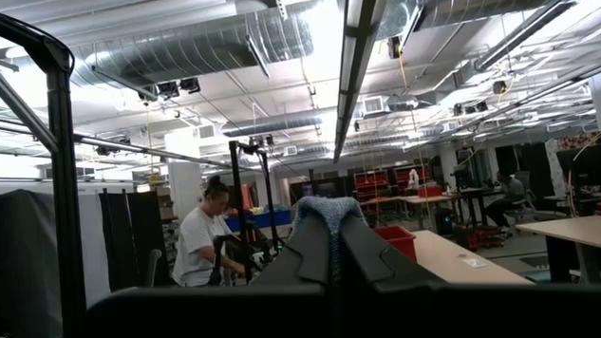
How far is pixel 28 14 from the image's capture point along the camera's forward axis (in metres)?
1.902

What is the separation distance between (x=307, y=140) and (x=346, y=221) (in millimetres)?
5441

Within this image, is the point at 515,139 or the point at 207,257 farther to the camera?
the point at 515,139

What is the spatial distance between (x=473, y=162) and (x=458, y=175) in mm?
343

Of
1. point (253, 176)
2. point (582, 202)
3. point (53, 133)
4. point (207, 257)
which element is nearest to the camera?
point (53, 133)

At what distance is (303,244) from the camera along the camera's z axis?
73 millimetres

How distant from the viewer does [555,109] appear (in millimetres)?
5239

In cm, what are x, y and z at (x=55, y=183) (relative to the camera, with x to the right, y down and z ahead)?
(-51.5, 3.1, 63.6)

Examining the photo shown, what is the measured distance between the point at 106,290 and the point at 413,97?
4.940 meters

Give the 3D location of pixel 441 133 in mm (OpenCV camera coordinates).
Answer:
(2527, -640, 5536)

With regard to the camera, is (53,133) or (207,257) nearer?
(53,133)

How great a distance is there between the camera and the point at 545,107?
523.8 centimetres

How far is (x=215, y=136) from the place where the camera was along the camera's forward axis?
527.4cm

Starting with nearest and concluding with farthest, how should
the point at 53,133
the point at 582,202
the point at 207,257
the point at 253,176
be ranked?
the point at 53,133, the point at 207,257, the point at 582,202, the point at 253,176

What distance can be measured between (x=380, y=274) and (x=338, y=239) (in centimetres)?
2.3

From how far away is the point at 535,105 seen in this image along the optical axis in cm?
525.4

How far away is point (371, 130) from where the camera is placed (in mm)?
5536

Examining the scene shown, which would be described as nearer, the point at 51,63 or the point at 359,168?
the point at 51,63

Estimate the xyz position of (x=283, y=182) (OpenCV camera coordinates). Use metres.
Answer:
(-0.303, 0.244, 5.442)

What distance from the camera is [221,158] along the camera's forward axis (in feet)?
17.730

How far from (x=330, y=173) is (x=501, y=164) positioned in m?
2.974

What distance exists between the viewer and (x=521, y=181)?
16.318 feet

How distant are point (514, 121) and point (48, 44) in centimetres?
636.1
